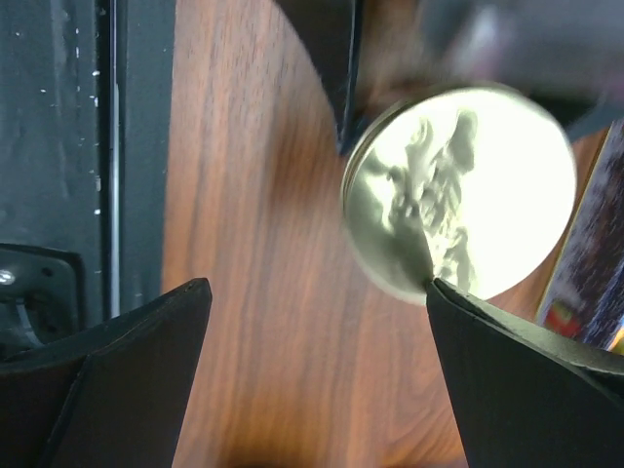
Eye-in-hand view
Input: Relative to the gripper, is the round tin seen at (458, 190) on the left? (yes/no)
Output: no
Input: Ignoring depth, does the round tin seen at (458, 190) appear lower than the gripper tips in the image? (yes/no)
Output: no
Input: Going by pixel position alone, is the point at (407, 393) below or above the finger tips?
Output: below
